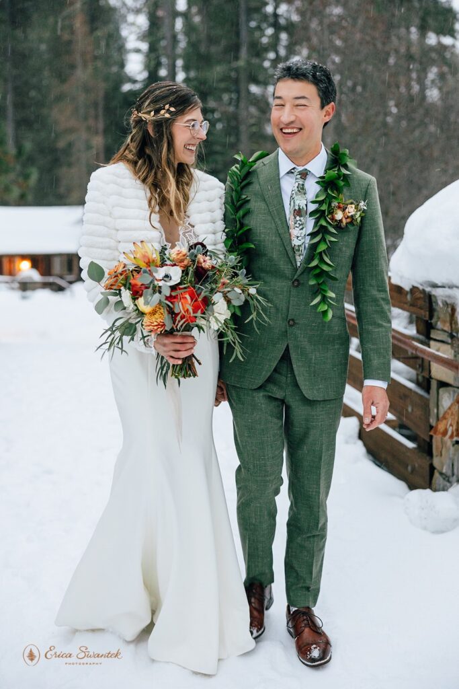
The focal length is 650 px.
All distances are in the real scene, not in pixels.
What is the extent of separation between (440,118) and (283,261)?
898 cm

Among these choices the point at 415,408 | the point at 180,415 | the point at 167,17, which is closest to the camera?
the point at 180,415

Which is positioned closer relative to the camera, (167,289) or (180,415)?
(167,289)

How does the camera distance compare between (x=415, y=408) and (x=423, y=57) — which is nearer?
(x=415, y=408)

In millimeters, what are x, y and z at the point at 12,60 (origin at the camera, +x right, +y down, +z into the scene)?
(-10496, -13729, 31484)

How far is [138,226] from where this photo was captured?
2555 millimetres

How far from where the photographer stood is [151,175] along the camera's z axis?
2.61 metres

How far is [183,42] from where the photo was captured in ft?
80.6

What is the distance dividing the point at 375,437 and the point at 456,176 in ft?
21.2

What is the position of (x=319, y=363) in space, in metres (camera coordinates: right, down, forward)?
(0.37, 0.08, 2.71)

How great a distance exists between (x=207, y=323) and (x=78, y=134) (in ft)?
101

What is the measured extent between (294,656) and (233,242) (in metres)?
1.76

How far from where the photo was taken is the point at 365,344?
278cm

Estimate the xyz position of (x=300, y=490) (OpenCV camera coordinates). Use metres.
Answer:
(0.31, 0.64, 2.84)

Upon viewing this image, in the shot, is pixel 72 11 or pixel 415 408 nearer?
pixel 415 408

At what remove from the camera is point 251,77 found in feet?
74.4

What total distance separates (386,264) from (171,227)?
0.91 meters

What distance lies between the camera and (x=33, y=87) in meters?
32.8

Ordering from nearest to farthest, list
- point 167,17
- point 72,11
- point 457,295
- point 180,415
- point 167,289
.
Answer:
point 167,289 < point 180,415 < point 457,295 < point 167,17 < point 72,11

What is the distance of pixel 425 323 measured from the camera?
410 centimetres

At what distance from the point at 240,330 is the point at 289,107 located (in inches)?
36.2

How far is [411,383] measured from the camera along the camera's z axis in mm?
4363

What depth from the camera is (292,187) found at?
271cm
